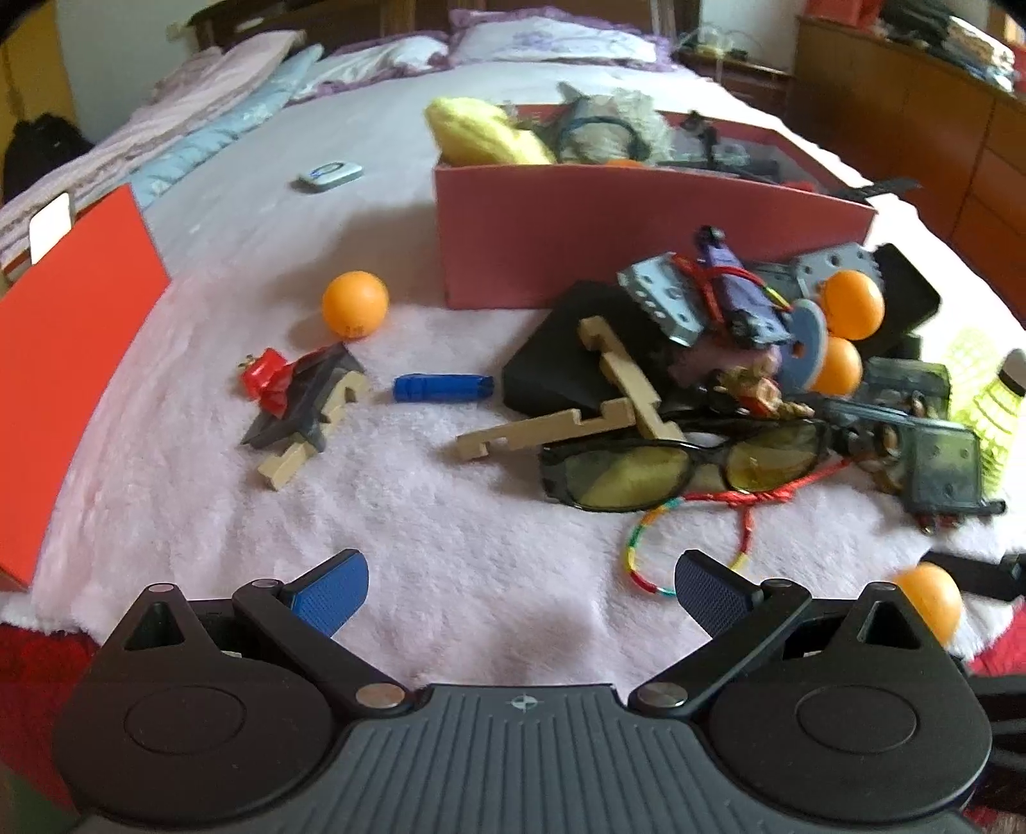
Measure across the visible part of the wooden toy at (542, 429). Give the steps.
Actual size ~ 7.8 cm
Edges: (456, 447), (634, 410)
Size in the image = sqrt((634 - 456)**2 + (447 - 410)**2) = 182 px
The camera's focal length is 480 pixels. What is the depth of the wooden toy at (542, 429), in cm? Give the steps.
Depth = focal length * actual size / size in the image = 480 * 7.8 / 182 = 20.6 cm
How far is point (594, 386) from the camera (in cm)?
21.3
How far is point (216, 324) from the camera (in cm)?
29.5
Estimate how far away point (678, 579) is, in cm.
12.9
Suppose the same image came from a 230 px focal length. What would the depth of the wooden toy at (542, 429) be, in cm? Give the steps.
Depth = focal length * actual size / size in the image = 230 * 7.8 / 182 = 9.9 cm
